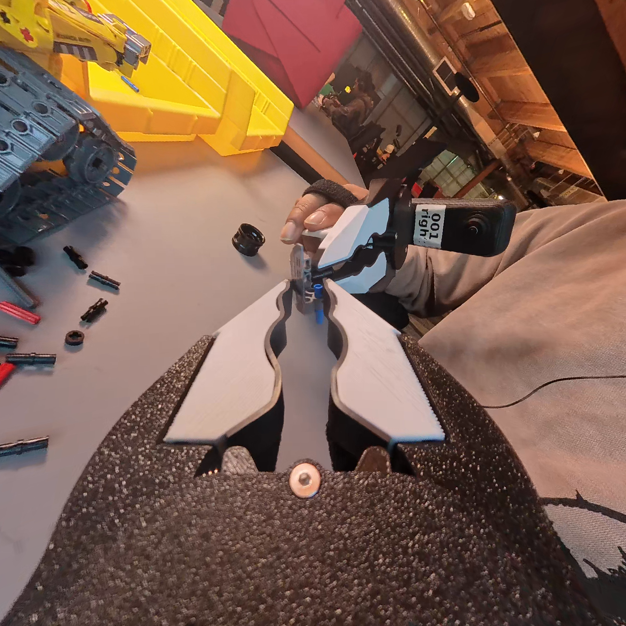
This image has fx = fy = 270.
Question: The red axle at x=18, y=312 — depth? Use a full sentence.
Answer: In camera coordinates, the red axle at x=18, y=312 has a depth of 13.0cm.

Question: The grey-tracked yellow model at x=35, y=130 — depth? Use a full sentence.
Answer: In camera coordinates, the grey-tracked yellow model at x=35, y=130 has a depth of 12.4cm.

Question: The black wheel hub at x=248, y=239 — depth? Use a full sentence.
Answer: In camera coordinates, the black wheel hub at x=248, y=239 has a depth of 28.0cm.

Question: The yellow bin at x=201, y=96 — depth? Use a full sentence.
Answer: In camera coordinates, the yellow bin at x=201, y=96 has a depth of 34.5cm.

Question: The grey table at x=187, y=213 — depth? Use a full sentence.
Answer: In camera coordinates, the grey table at x=187, y=213 has a depth of 26.9cm.

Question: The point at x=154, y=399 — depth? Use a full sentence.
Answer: In camera coordinates, the point at x=154, y=399 has a depth of 7.3cm.

